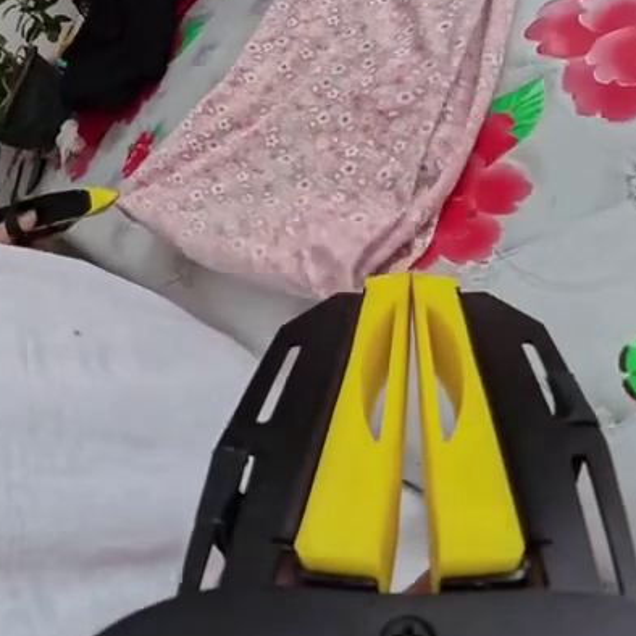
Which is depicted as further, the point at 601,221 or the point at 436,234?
the point at 436,234

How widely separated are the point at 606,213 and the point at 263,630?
0.842ft

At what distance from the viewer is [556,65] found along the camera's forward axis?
24.7 centimetres

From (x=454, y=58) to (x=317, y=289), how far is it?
0.628ft

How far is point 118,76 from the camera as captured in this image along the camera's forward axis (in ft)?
2.079

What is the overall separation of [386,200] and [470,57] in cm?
11.9

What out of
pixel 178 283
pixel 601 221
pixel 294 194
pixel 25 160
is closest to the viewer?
pixel 601 221

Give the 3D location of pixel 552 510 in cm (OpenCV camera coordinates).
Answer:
(3.5, 3.0, 6.0)

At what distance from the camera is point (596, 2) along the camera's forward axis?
0.757 ft

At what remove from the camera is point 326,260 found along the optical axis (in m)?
0.315

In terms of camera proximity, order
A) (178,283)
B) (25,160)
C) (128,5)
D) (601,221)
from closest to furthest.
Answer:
(601,221) → (178,283) → (128,5) → (25,160)

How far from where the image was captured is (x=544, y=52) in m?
0.254

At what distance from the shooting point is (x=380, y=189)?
30.1cm

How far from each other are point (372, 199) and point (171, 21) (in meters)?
0.576

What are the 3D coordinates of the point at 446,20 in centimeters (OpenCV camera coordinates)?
(9.1, -22.6, 28.8)

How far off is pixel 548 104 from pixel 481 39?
6.9 centimetres

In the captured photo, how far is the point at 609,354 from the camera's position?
0.202 meters

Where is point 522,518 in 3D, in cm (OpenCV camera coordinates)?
(3.0, 3.1, 6.1)

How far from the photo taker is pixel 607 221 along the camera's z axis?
0.215 meters

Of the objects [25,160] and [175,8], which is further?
[25,160]

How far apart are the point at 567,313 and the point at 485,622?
21.5 cm

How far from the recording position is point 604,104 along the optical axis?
0.734 ft

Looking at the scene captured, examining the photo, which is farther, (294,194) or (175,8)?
(175,8)
